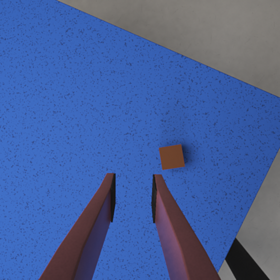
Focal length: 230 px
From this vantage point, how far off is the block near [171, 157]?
17.4 in.
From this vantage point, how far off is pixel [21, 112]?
20.5 in.
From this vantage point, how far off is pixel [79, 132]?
19.9 in.
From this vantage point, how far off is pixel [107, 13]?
48.9 in.
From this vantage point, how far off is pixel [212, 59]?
46.4 in.
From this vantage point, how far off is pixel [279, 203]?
44.2 in.
